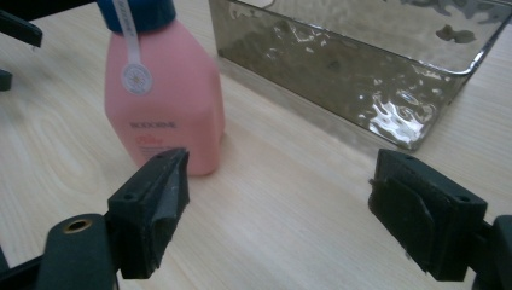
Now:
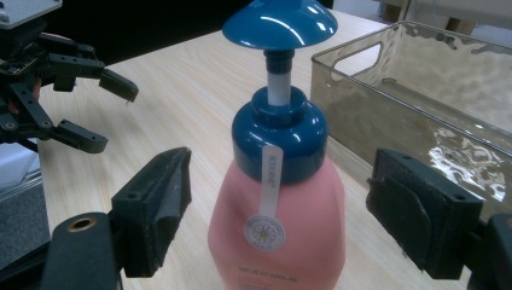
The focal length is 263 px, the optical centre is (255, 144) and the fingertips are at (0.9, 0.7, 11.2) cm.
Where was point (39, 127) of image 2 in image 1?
out of view
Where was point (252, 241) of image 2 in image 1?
[130, 88]
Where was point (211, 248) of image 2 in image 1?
[108, 116]
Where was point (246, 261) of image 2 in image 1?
[133, 113]
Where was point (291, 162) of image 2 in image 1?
[140, 10]
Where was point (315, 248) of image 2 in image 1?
[179, 88]
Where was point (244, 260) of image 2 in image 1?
[131, 112]
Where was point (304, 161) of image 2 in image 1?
[151, 10]
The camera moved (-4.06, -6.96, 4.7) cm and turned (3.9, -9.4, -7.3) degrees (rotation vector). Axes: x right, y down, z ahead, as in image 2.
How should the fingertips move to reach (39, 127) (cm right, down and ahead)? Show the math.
In image 1: out of view, so can't triangulate
Depth ≈ 21.5 cm
Right of the camera ≈ -17.9 cm
Down from the camera ≈ -1.4 cm
Offset = (right, down, depth) - fingertips = (-17.9, -1.4, 21.5) - (0.9, 0.7, 11.2) = (-18.8, -2.1, 10.3) cm
Between the fingers? no
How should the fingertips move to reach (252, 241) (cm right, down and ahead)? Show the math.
In image 1: (130, 88)
Lens distortion: small
Corrected for the turn = (130, 88) rotated by (-3.9, 9.4, 7.3) degrees = (187, 98)
Parallax in y = 98 - 241 = -143 px
Pixels from centre = 98 - 144 = -46 px
Depth = (focal length * move down - pixels from centre * move ahead) / parallax = (263 * (-6.96) - (-46) * 4.7) / (-143) = (-1830.48 - (-216.2)) / (-143) = -1614.28 / (-143) = 11.3 cm
Right of the camera = (x - centre x) * depth / focal length = (252 - 255) * 11.3 / 263 = -0.1 cm
Down from the camera = (y - centre y) * depth / focal length = (241 - 144) * 11.3 / 263 = 4.2 cm
Offset = (right, down, depth) - fingertips = (-0.1, 4.2, 11.3) - (0.9, 0.7, 11.2) = (-1.0, 3.5, 0.1) cm
Between the fingers? no
